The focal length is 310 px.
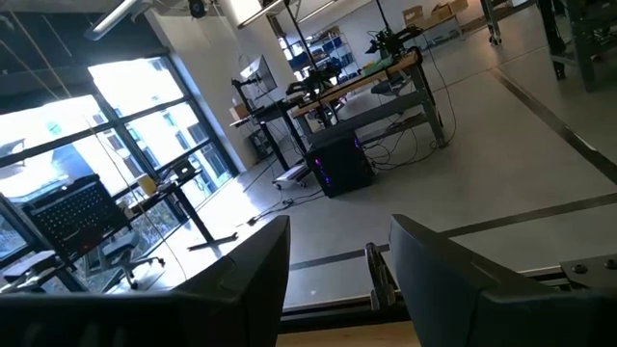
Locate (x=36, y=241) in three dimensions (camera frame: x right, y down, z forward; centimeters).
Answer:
(-247.1, 59.5, 274.7)

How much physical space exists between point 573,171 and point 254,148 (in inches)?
168.45

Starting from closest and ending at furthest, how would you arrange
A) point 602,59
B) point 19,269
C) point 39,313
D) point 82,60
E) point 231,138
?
point 39,313 → point 19,269 → point 602,59 → point 82,60 → point 231,138

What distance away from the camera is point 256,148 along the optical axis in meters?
5.29

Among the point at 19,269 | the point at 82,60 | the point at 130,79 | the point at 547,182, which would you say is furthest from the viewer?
the point at 130,79

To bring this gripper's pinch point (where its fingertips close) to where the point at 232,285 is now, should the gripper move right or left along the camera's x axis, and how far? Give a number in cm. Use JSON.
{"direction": "left", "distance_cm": 2.6}

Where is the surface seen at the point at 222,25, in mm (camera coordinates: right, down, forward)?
(-1475, -2406, 5005)

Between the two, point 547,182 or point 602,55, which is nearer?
point 547,182

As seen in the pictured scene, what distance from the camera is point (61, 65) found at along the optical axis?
3.38 metres

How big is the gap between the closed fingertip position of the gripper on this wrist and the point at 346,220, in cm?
236.9

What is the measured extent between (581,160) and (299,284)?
182.0 centimetres

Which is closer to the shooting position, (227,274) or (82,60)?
(227,274)

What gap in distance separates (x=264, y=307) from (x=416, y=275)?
0.04m

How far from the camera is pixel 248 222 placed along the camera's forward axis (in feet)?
10.80

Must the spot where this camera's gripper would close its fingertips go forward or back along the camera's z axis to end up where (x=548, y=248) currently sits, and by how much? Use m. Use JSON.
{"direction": "forward", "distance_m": 1.263}

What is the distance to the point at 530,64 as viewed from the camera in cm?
357.2

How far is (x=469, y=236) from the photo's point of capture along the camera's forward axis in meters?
1.66

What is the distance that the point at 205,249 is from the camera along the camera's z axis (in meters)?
3.12

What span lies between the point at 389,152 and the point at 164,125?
3126 millimetres

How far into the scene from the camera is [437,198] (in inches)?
83.77

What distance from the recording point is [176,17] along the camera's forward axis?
437.9cm

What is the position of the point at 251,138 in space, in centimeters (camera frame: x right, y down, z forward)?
(-103.5, -60.3, 518.3)

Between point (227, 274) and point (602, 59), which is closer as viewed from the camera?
point (227, 274)

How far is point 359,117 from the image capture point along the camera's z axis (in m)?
2.85

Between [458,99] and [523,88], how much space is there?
0.67m

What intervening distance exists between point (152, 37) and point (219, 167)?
206.9cm

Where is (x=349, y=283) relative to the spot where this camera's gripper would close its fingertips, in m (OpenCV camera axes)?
(0.192, 0.596, 1.645)
